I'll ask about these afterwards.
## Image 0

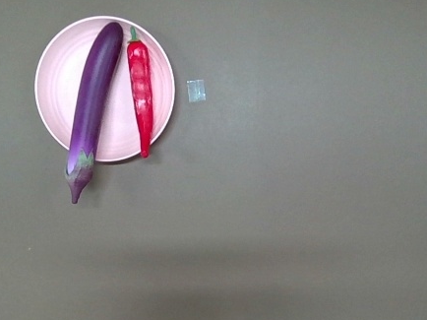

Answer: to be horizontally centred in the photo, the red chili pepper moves right.
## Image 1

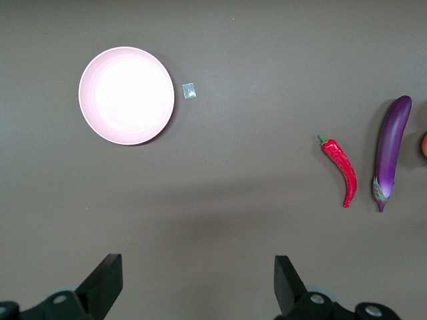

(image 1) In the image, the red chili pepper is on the right.
